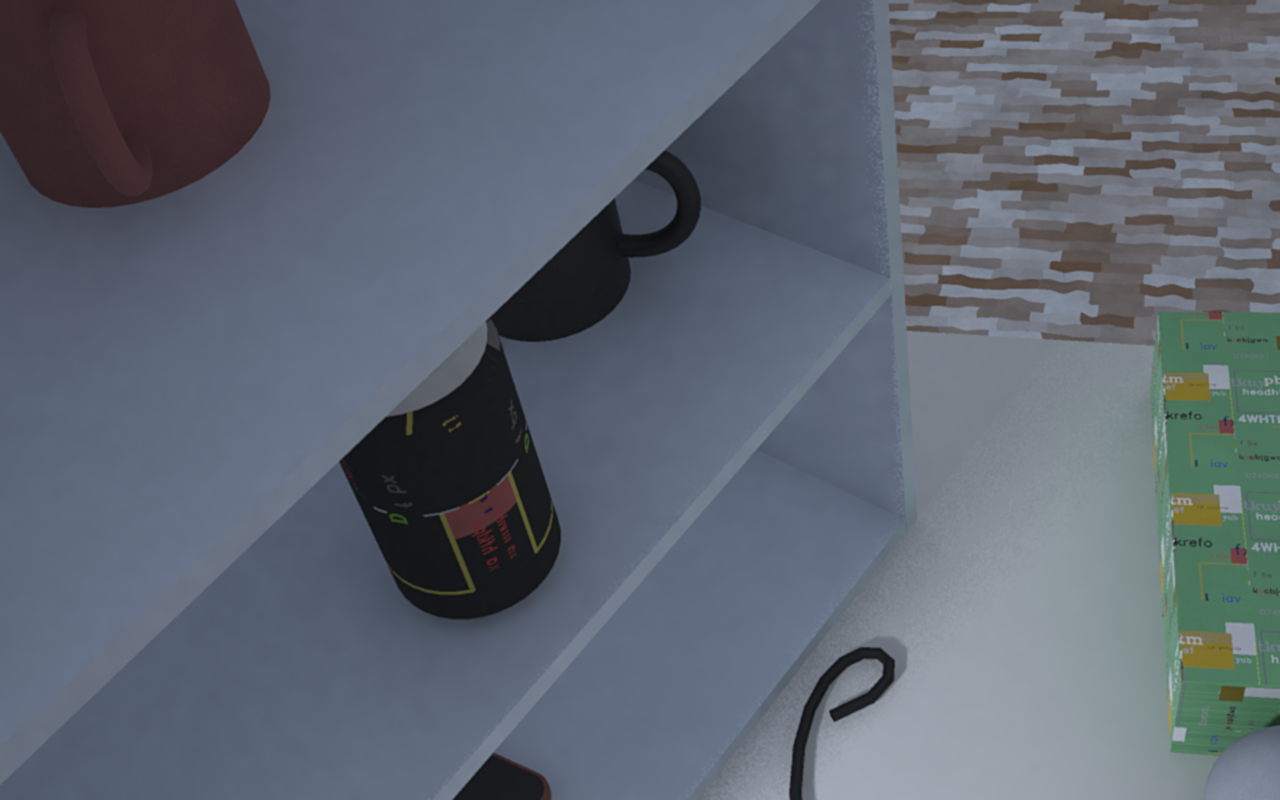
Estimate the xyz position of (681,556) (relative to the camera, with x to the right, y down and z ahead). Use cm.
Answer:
(2.0, 7.7, 78.2)

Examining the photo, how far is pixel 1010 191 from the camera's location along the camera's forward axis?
2.300 meters

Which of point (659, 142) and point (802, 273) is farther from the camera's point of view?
point (802, 273)

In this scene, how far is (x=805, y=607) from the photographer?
75.0 cm

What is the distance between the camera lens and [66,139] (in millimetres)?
482

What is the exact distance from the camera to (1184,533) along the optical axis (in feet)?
2.254

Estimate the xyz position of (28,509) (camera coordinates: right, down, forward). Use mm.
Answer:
(-161, 29, 418)

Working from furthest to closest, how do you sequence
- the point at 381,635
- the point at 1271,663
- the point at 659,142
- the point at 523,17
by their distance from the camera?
the point at 1271,663, the point at 381,635, the point at 523,17, the point at 659,142

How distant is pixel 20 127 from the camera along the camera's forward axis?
48.4 centimetres

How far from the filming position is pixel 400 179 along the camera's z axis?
48.7 cm

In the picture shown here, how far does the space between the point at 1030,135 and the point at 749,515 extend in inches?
68.13

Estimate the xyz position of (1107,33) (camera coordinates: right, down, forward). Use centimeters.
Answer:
(74.0, -58.0, 251.0)

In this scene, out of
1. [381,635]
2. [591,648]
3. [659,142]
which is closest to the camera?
[659,142]

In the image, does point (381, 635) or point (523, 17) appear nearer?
point (523, 17)

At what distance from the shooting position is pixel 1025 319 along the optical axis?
212.6 centimetres

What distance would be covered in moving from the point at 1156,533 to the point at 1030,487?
0.064 m

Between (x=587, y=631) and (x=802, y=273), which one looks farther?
(x=802, y=273)

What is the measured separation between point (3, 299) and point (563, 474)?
0.719ft

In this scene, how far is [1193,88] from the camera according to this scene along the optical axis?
2.387 metres

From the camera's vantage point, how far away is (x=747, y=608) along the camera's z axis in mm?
755

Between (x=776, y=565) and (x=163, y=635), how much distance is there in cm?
30.2

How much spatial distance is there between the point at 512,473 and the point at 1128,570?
0.351m
